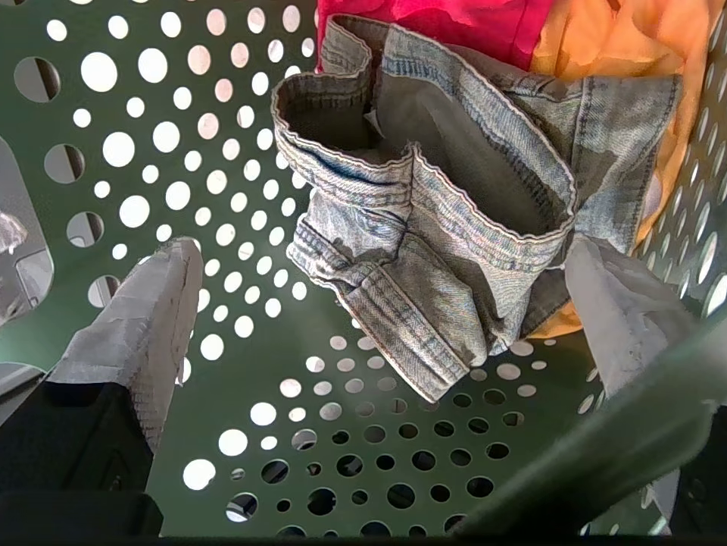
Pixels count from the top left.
the surface at (506, 73) depth value = 23.8 centimeters.
lens-to-surface at (536, 50) distance = 25.1 centimeters.
camera-to-surface at (407, 84) distance = 25.6 centimeters.
